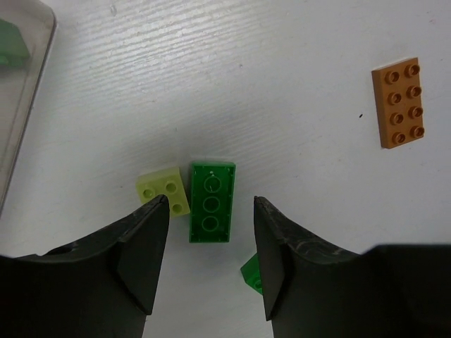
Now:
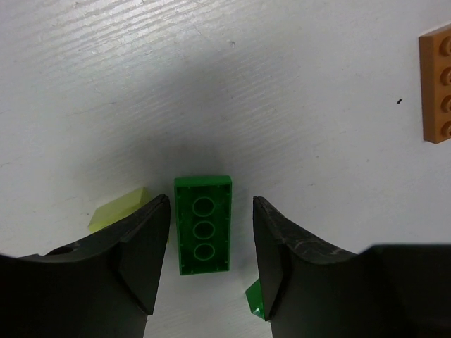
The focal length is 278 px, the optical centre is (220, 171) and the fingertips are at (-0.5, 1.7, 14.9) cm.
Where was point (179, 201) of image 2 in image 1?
[194, 177]
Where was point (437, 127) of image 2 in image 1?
[389, 136]
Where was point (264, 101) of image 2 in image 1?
[261, 108]
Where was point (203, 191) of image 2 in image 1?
[213, 171]
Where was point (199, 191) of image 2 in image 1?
[210, 170]
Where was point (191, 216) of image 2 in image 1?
[202, 191]
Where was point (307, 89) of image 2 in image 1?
[292, 101]
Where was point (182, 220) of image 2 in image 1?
[195, 194]
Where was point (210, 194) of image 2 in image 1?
[218, 174]
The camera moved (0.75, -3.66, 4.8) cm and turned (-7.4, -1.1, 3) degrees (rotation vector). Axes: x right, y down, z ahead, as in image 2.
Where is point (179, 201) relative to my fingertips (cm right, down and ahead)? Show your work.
In image 1: (194, 177)
Lens distortion: small
With the camera's turn undone = (194, 177) rotated by (7.4, 1.1, -3) degrees = (199, 142)
Disparity in y = 142 - 201 = -59 px
Pixels from centre = 142 - 171 = -29 px
Depth = (focal length × move down - pixels from centre × move ahead) / disparity = (278 × (-3.66) - (-29) × 4.8) / (-59) = (-1017.48 - (-139.2)) / (-59) = -878.28 / (-59) = 14.9 cm
Right of the camera = (x - centre x) × depth / focal length = (179 - 220) × 14.9 / 278 = -2.2 cm
Down from the camera = (y - centre y) × depth / focal length = (201 - 171) × 14.9 / 278 = 1.6 cm
Offset = (right, down, depth) - fingertips = (-2.2, 1.6, 14.9) - (-0.5, 1.7, 14.9) = (-1.7, -0.1, 0.0) cm
Would closing now pinch that exact spot? yes
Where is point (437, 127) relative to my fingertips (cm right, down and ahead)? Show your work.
In image 1: (389, 136)
Lens distortion: small
With the camera's turn undone = (389, 136) rotated by (7.4, 1.1, -3) degrees = (398, 89)
Disparity in x = 398 - 437 = -39 px
Pixels from centre = 398 - 220 = 178 px
Depth = (focal length × move right - pixels from centre × move ahead) / disparity = (278 × 0.75 - 178 × 4.8) / (-39) = (208.5 - 854.4) / (-39) = -645.9 / (-39) = 16.6 cm
Right of the camera ≈ 13.2 cm
Down from the camera ≈ -2.7 cm
Offset = (right, down, depth) - fingertips = (13.2, -2.7, 16.6) - (-0.5, 1.7, 14.9) = (13.7, -4.4, 1.7) cm
Would closing now pinch that exact spot? no
